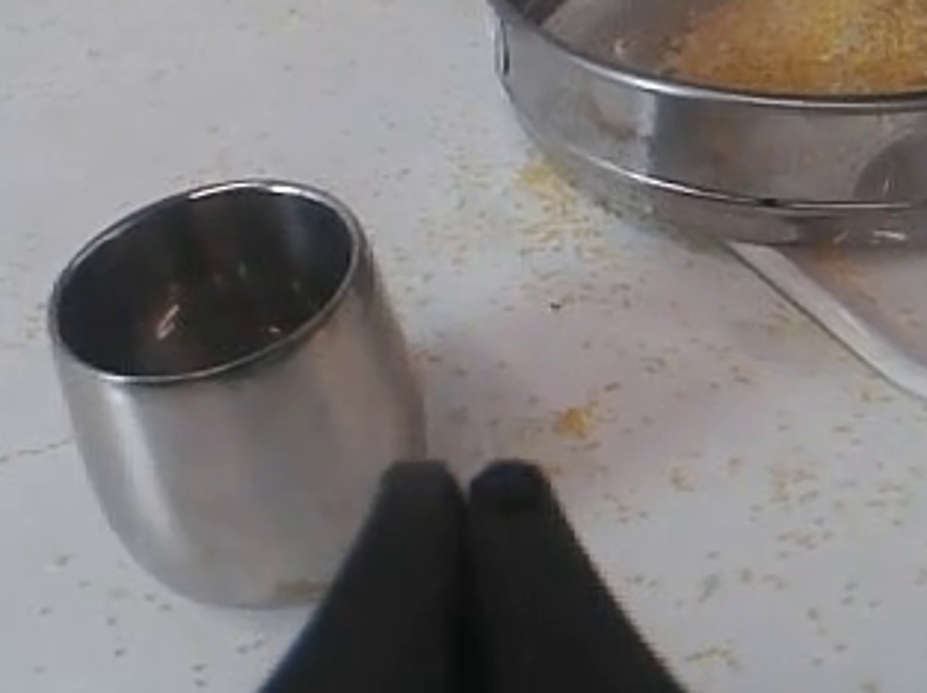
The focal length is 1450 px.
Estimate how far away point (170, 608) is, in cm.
32.7
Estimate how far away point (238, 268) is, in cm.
33.2
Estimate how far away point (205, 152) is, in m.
0.480
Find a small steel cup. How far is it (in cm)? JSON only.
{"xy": [241, 386], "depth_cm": 28.0}
